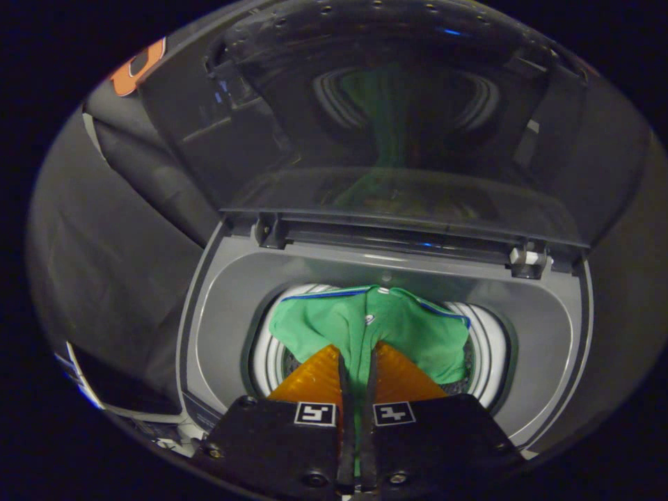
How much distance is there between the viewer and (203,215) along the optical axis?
2.505ft

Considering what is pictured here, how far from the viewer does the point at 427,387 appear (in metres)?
0.07

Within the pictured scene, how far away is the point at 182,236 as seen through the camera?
77.2cm

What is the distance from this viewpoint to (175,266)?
0.78 metres

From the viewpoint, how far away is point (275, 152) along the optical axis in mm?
124

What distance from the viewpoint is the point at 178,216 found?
0.72 meters

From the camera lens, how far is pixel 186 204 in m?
0.69

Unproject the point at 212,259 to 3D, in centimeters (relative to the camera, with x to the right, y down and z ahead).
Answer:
(-12.9, 1.0, 21.2)

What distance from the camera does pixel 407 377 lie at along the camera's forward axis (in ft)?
0.28

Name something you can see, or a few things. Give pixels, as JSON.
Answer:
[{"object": "drum", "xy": [488, 354]}, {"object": "glass lid", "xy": [396, 125]}, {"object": "grey top deck", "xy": [538, 317]}, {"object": "green garment", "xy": [371, 331]}]
